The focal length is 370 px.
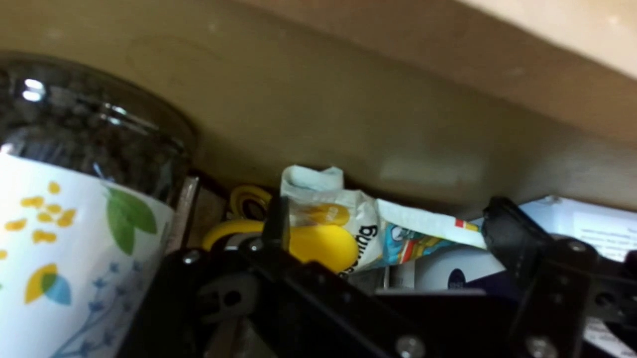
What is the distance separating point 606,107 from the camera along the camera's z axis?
0.077m

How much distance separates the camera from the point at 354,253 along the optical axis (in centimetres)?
17.0

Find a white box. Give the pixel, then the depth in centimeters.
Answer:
(587, 224), 13.8 centimeters

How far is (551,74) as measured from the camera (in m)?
0.069

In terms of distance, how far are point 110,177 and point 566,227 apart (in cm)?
15.6

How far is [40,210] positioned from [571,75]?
0.378 ft

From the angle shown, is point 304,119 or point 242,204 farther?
point 242,204

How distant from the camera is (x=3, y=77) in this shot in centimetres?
9.0

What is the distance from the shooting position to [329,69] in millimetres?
80

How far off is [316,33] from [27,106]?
0.238ft

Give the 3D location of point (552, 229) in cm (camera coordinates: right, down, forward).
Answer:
(9.0, 1.9, 14.2)

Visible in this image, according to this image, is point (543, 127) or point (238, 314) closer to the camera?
point (543, 127)

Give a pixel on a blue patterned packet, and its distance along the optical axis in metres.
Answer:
[407, 243], 0.181 metres

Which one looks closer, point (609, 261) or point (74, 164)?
point (74, 164)

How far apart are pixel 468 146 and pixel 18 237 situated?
115 mm

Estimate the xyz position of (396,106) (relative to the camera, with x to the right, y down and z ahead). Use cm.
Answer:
(1.9, -1.8, 9.1)

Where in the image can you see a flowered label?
(74, 238)

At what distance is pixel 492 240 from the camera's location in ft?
0.504

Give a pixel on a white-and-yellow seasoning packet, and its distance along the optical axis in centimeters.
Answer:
(368,204), 15.2 centimeters

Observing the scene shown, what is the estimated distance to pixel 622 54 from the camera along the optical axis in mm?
68

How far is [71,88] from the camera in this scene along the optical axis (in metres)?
0.092
